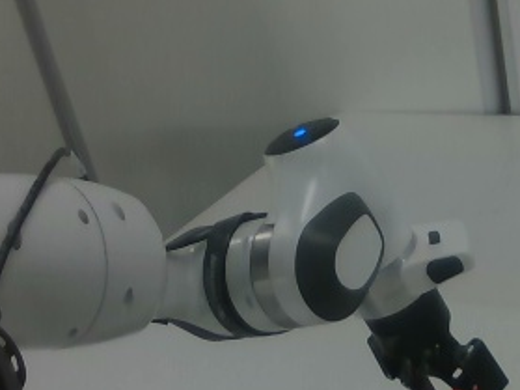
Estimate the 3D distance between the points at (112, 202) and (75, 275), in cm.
6.3
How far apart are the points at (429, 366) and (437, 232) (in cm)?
13.2
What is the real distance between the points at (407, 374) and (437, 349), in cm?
7.2
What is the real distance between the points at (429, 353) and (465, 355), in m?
0.05
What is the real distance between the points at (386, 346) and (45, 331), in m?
0.42
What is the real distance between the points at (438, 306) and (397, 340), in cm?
5.0
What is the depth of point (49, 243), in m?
0.66
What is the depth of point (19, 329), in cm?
66.3
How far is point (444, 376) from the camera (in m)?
1.07
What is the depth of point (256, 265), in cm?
90.4
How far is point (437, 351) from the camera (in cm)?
106.1
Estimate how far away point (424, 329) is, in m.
1.04
